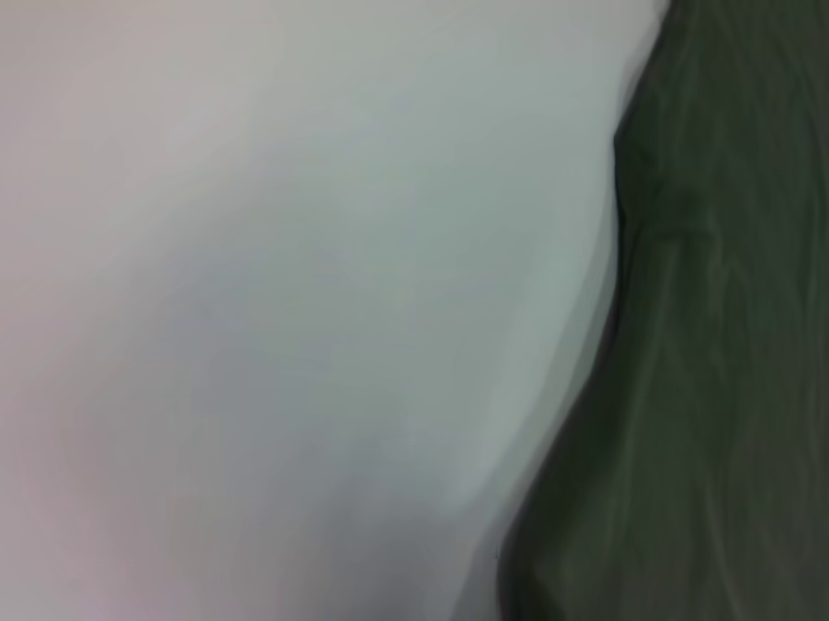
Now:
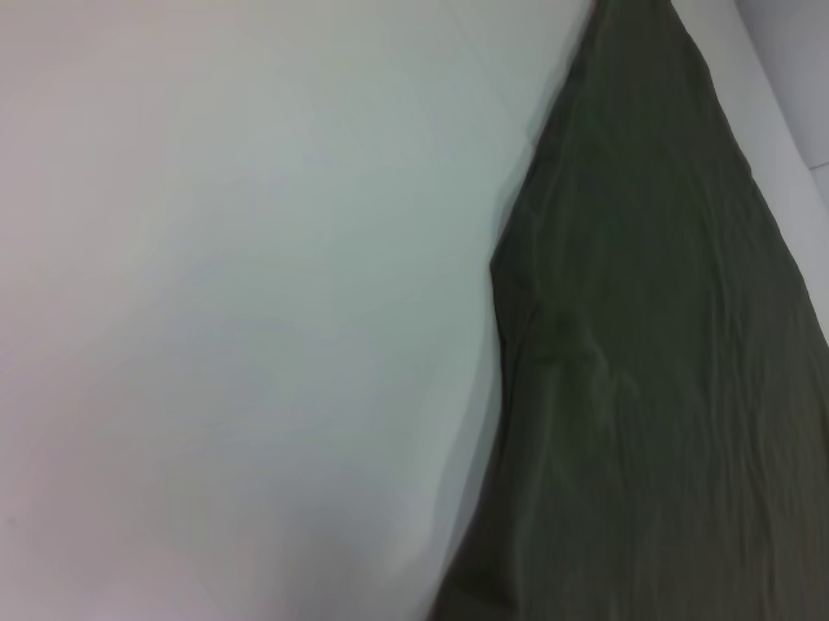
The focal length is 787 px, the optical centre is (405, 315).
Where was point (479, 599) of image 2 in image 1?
[594, 455]
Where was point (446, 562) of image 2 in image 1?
[563, 417]
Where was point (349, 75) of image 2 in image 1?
out of view
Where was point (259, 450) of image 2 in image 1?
[406, 287]
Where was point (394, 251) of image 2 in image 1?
[527, 112]
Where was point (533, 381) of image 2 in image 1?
[652, 256]
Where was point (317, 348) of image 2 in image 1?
[457, 198]
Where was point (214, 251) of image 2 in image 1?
[369, 89]
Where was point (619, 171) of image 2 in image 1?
[741, 57]
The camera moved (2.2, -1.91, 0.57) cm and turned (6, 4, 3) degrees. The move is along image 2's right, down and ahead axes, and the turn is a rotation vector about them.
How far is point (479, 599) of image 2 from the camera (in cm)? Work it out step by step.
In image 1: (594, 455)
Lens distortion: small
Without the rotation = (594, 455) rotated by (-6, -4, -3) degrees = (550, 530)
Shift in x = 550 - 479 = 71 px
Pixels from centre = 550 - 405 = 145 px
Depth = (focal length * move right - pixels from centre * move ahead) / shift = (787 * 2.2 - 145 * 0.57) / 71 = (1731.4 - 82.65) / 71 = 1648.75 / 71 = 23.2 cm
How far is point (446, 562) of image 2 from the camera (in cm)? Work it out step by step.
In image 1: (563, 417)
Lens distortion: small
Without the rotation = (563, 417) rotated by (-6, -4, -3) degrees = (516, 493)
Shift in x = 516 - 446 = 70 px
Pixels from centre = 516 - 405 = 111 px
Depth = (focal length * move right - pixels from centre * move ahead) / shift = (787 * 2.2 - 111 * 0.57) / 70 = (1731.4 - 63.27) / 70 = 1668.13 / 70 = 23.8 cm
